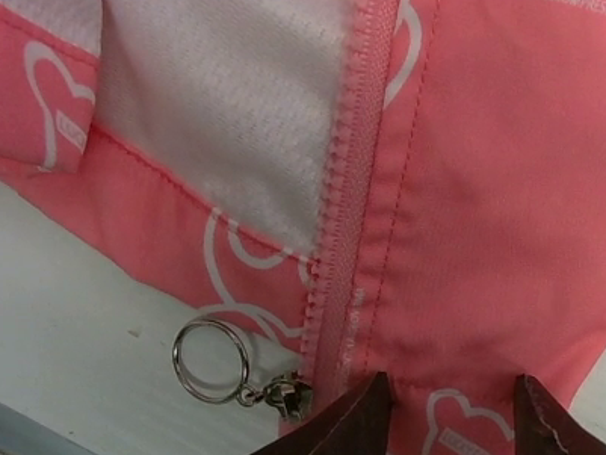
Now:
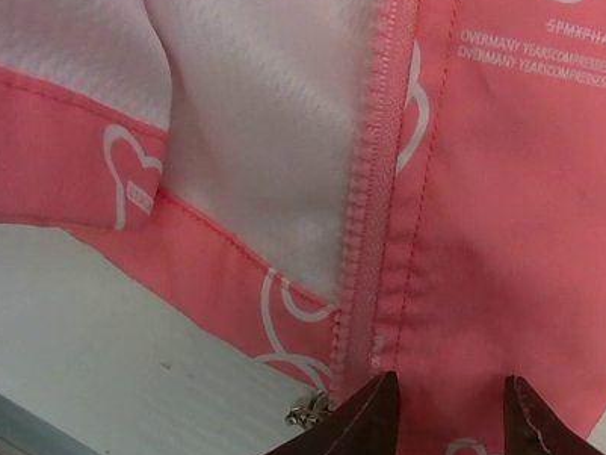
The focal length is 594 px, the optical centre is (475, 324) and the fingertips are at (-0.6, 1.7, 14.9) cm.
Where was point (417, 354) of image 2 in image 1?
[399, 308]
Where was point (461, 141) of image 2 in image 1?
[456, 72]
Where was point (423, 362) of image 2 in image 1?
[407, 317]
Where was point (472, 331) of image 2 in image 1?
[462, 281]
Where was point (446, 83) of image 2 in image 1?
[441, 6]
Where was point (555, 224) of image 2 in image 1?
[555, 168]
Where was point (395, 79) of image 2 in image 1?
out of view
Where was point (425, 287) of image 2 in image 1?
[411, 234]
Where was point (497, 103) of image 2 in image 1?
[497, 30]
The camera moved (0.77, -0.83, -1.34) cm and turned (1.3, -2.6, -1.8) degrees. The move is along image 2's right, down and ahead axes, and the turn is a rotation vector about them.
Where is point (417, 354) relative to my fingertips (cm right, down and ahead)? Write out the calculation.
In image 1: (399, 308)
Lens distortion: small
With the camera's turn undone = (399, 308) rotated by (-1.3, 2.6, 1.8) degrees = (427, 320)
Disparity in y = 320 - 354 = -34 px
Pixels from centre = 320 - 324 = -4 px
Depth = (focal length * move down - pixels from centre * move ahead) / disparity = (594 * (-0.83) - (-4) * (-1.34)) / (-34) = (-493.02 - 5.36) / (-34) = -498.38 / (-34) = 14.7 cm
Right of the camera = (x - centre x) * depth / focal length = (417 - 475) * 14.7 / 594 = -1.4 cm
Down from the camera = (y - centre y) * depth / focal length = (354 - 324) * 14.7 / 594 = 0.7 cm
Offset = (right, down, depth) - fingertips = (-1.4, 0.7, 14.7) - (-0.6, 1.7, 14.9) = (-0.8, -1.0, -0.2) cm
Would the fingertips close on that exact spot? maybe
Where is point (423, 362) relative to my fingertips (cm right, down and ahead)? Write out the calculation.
In image 1: (407, 317)
Lens distortion: small
With the camera's turn undone = (407, 317) rotated by (-1.3, 2.6, 1.8) degrees = (434, 329)
Disparity in y = 329 - 362 = -33 px
Pixels from centre = 329 - 324 = 5 px
Depth = (focal length * move down - pixels from centre * move ahead) / disparity = (594 * (-0.83) - 5 * (-1.34)) / (-33) = (-493.02 - (-6.7)) / (-33) = -486.32 / (-33) = 14.7 cm
Right of the camera = (x - centre x) * depth / focal length = (423 - 475) * 14.7 / 594 = -1.3 cm
Down from the camera = (y - centre y) * depth / focal length = (362 - 324) * 14.7 / 594 = 0.9 cm
Offset = (right, down, depth) - fingertips = (-1.3, 0.9, 14.7) - (-0.6, 1.7, 14.9) = (-0.7, -0.8, -0.2) cm
Would the fingertips close on that exact spot? yes
